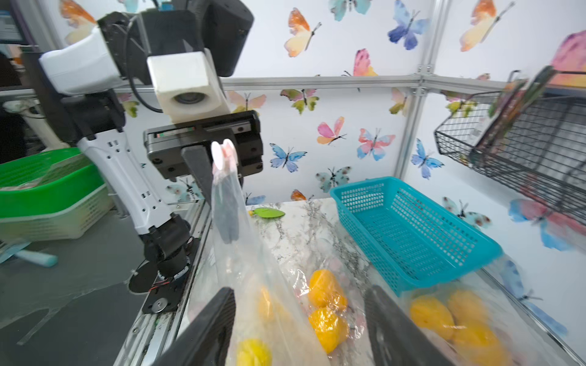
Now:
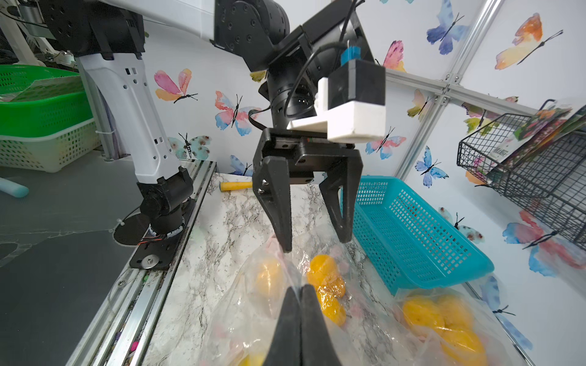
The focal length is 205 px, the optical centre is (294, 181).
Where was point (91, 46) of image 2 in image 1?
[78, 133]
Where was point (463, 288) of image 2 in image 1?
[478, 279]
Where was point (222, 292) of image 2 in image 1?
hidden
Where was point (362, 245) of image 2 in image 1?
[363, 252]
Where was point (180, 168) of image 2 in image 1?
[172, 215]
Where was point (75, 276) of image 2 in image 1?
[96, 330]
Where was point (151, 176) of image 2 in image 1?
[143, 227]
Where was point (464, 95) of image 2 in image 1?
[439, 82]
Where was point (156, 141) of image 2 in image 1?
[143, 195]
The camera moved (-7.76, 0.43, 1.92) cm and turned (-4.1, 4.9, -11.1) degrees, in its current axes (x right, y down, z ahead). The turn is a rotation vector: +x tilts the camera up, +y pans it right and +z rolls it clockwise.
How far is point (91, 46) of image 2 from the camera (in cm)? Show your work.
Match in image 1: (78, 133)
Lens distortion: small, but non-square pixels can throw off triangulation
Estimated depth ≈ 26.5 cm
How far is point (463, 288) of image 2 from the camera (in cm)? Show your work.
Match in image 1: (478, 279)
Lens distortion: small, but non-square pixels can throw off triangulation
Estimated depth ≈ 53.1 cm
